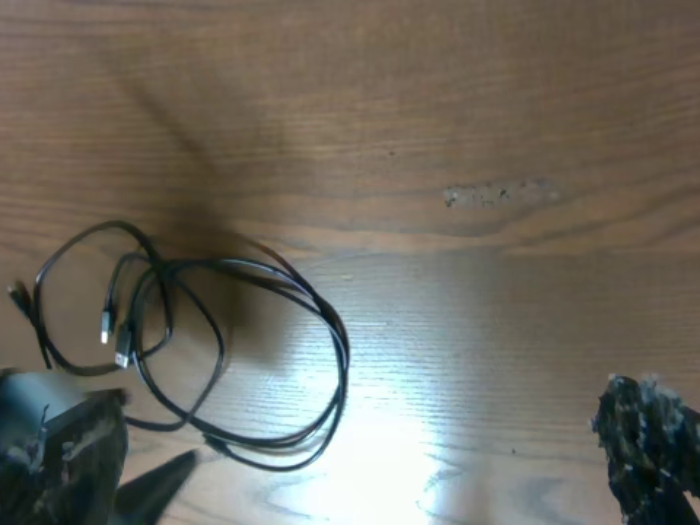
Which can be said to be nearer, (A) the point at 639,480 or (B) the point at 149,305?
(A) the point at 639,480

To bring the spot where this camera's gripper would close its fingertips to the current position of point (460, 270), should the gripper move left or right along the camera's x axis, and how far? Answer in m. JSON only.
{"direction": "right", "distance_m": 0.085}

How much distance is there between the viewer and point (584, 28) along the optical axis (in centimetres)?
32.2

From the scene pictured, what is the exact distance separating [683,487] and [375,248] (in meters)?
0.308

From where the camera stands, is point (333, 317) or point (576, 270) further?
point (333, 317)

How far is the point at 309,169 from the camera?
0.377 meters

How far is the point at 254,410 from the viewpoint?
42.2 centimetres

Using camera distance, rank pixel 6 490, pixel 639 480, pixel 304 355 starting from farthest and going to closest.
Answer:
pixel 304 355, pixel 639 480, pixel 6 490

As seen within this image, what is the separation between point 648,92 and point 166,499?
16.59 inches

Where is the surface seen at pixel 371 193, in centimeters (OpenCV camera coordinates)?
(1.6, -5.4, 37.0)

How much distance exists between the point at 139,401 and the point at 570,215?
410mm

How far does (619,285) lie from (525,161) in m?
0.113

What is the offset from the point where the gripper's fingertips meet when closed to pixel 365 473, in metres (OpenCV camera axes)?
(0.014, 0.148, 0.314)

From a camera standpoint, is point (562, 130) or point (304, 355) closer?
point (562, 130)

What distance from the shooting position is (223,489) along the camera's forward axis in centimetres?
44.2

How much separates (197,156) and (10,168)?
0.192 m

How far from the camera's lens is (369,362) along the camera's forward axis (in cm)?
39.2

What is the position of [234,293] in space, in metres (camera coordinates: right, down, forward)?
(-0.100, 0.027, 0.408)

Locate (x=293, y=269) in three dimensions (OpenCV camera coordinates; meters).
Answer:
(-0.047, 0.005, 0.393)

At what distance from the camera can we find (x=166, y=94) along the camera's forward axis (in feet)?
1.287

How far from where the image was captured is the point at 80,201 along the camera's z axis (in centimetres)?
42.6

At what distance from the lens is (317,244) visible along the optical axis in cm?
38.6

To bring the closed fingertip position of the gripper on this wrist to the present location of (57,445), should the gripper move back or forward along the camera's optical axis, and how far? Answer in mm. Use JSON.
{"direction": "back", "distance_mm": 21}

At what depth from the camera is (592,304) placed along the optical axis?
349mm

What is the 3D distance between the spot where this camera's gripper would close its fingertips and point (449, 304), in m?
0.287

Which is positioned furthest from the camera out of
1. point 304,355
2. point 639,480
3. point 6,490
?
point 304,355

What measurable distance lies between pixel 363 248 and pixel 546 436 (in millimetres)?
206
